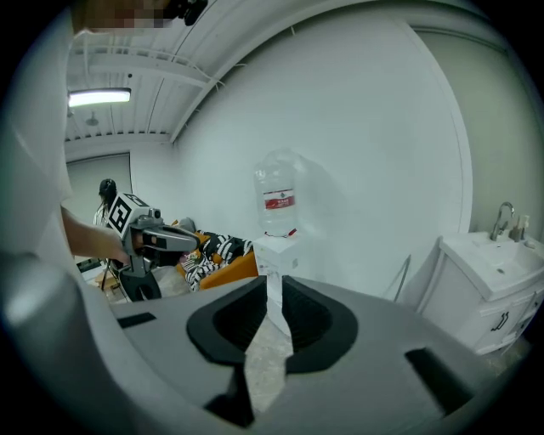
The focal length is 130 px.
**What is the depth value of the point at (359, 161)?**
about 27.2 inches

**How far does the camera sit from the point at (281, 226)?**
about 31.1 inches

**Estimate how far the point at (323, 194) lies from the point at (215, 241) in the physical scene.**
about 52.1 inches

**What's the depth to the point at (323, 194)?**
about 34.7 inches

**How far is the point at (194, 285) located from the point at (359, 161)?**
about 72.6 inches

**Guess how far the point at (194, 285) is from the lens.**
about 45.2 inches

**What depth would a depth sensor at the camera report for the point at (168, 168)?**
about 92.9 inches

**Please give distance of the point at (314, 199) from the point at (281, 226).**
about 13.6 inches

